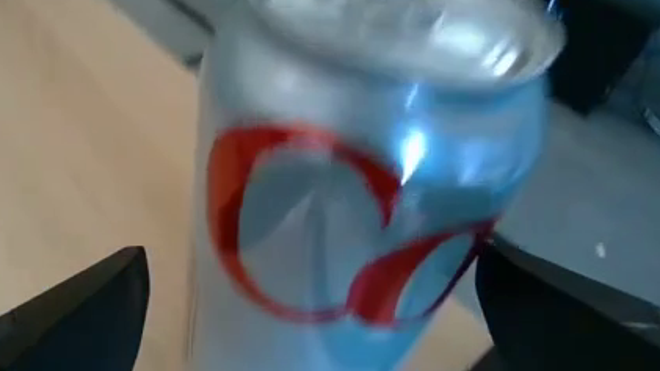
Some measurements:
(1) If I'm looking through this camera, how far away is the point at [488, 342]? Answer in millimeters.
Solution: approximately 199 millimeters
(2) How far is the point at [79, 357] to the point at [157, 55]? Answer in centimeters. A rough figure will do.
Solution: approximately 25 centimeters
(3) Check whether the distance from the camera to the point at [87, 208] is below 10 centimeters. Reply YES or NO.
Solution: NO
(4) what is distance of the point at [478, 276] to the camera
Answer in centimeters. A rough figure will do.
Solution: approximately 11 centimeters
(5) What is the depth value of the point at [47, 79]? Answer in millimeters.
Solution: approximately 256 millimeters
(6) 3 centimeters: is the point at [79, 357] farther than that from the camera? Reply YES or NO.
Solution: YES
